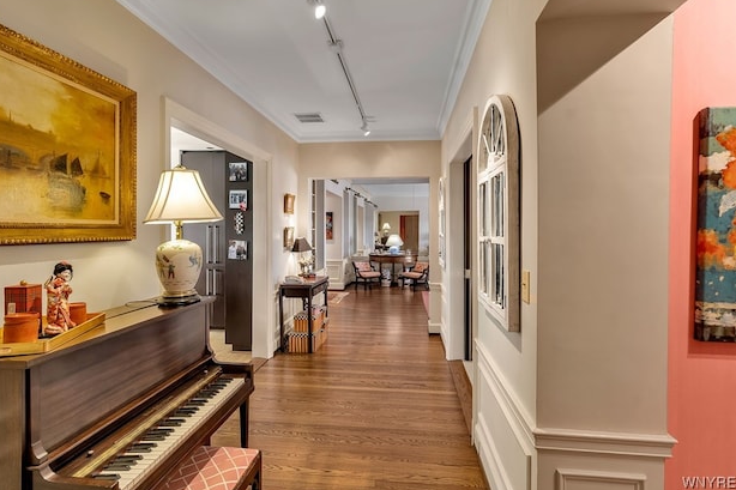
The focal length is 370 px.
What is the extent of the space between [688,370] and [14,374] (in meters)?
2.35

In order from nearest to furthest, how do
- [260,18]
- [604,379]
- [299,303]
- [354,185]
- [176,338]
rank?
[604,379], [176,338], [260,18], [299,303], [354,185]

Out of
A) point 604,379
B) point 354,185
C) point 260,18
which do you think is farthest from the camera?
point 354,185

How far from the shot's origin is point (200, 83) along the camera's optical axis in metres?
2.91

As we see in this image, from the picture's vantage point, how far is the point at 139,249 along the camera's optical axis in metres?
2.23

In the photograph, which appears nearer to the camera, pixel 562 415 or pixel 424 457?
pixel 562 415

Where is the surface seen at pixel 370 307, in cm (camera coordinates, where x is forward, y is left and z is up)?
(750, -6, -126)

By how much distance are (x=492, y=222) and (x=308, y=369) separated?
113 inches

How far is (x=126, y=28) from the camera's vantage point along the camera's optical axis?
6.97 feet

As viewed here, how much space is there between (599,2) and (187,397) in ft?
7.63

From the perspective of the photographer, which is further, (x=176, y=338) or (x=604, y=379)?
(x=176, y=338)

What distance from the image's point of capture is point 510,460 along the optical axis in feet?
5.86

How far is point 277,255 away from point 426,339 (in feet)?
7.66

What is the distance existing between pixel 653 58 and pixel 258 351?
434 centimetres

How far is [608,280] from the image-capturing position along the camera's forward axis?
135 cm

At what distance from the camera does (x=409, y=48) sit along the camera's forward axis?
285cm

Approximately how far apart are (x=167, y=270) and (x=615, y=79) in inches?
83.8

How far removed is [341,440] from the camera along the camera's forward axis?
2.71m

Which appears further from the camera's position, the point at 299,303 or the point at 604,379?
the point at 299,303

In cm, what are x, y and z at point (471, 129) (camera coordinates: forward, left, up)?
(276, -78, 86)

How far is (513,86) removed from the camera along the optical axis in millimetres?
1680

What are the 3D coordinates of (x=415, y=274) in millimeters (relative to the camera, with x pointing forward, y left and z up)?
(9928, -1272, -799)

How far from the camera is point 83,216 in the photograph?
1.83 metres
